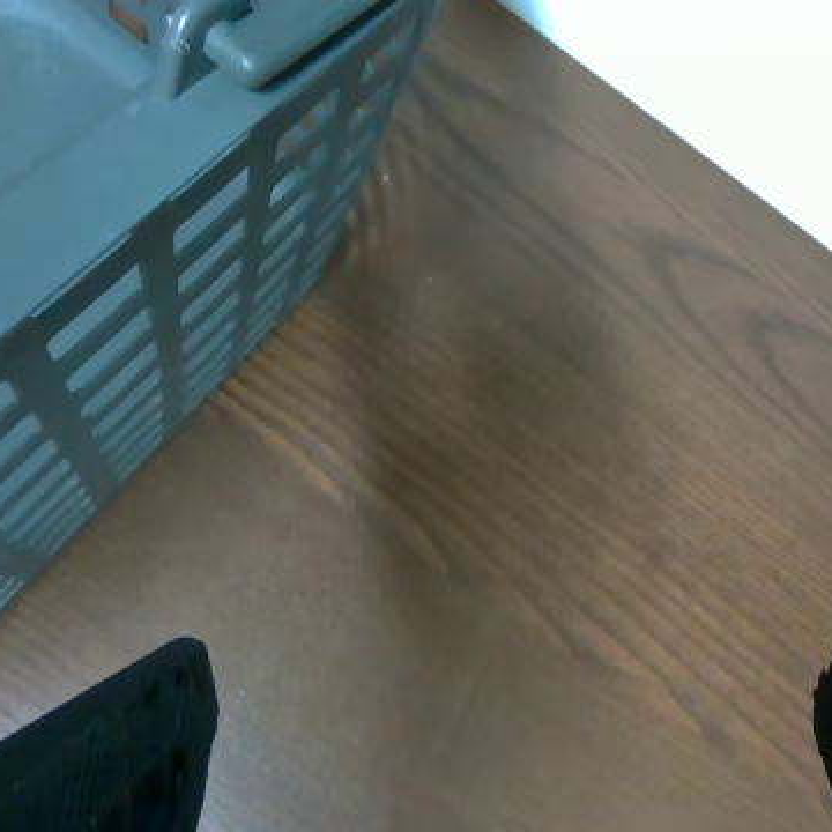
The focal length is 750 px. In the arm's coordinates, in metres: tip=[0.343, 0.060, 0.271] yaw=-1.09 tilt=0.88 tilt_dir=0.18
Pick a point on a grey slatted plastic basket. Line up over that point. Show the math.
Grey slatted plastic basket: pixel (35, 266)
Spot straight below the gripper: (300, 696)
Gap right in the picture: about -0.068 m
Gap up in the picture: about 0.056 m
Picture right, in the arm's axes = (cos(yaw), sin(yaw)) = (cos(-1.09), sin(-1.09)) = (0.462, -0.887)
Picture up, in the arm's axes = (-sin(yaw), cos(yaw)) = (0.887, 0.462)
Move = gap right * picture right + gap up * picture up = -0.068 * (0.462, -0.887) + 0.056 * (0.887, 0.462) = (0.018, 0.086) m
Target = tip + move = (0.343, 0.060) + (0.018, 0.086) = (0.361, 0.146) m
Length of the move = sqrt(0.018^2 + 0.086^2) = 0.088 m
Lined up to begin with (within 0.02 m)? 0.088 >= 0.02, so no
